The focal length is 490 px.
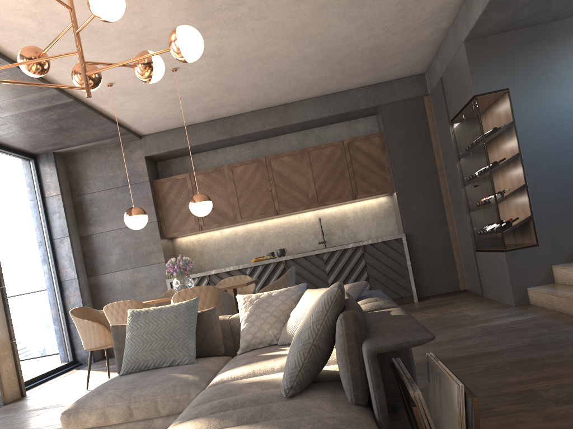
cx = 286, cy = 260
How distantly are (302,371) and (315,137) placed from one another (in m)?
5.86

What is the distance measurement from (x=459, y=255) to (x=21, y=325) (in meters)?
5.67

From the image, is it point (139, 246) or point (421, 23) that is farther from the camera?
point (139, 246)

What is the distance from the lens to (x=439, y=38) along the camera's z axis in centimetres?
562

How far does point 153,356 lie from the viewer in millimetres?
3191

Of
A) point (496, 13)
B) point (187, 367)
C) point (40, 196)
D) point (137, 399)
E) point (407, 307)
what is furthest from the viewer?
point (40, 196)

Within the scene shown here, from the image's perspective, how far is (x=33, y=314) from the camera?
20.5 feet

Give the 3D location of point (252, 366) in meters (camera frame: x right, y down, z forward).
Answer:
(-0.19, 0.60, 2.76)

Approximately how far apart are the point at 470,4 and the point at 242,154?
3788 millimetres

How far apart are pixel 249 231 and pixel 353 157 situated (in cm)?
189

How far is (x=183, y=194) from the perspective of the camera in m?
7.22

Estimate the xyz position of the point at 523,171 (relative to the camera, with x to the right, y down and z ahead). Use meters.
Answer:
(2.40, -0.90, 5.00)

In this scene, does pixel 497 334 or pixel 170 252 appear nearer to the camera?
pixel 497 334

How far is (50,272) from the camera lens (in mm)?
6802

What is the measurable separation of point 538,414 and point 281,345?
1.50 metres

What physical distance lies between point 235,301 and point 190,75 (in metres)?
2.48

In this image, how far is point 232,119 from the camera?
699cm

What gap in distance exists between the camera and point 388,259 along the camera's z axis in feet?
22.1

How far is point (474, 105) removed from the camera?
5113 millimetres

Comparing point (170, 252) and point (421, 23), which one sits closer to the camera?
point (421, 23)

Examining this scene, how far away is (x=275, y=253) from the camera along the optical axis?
7462 millimetres

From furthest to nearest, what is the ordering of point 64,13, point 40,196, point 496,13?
point 40,196 > point 496,13 > point 64,13

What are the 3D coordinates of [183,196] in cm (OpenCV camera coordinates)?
(-150, -92, 722)
